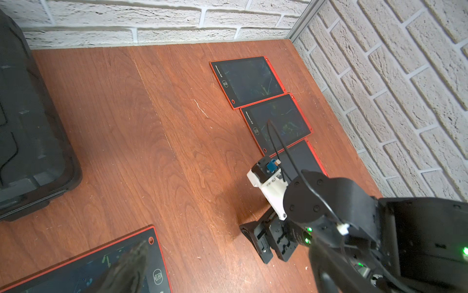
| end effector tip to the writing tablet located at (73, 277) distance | 11.0 in. |
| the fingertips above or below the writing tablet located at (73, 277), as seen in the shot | Above. |
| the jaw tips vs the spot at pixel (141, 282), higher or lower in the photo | Higher. |
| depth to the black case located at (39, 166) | 7.6 in. |
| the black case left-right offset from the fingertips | 8.9 in left. |
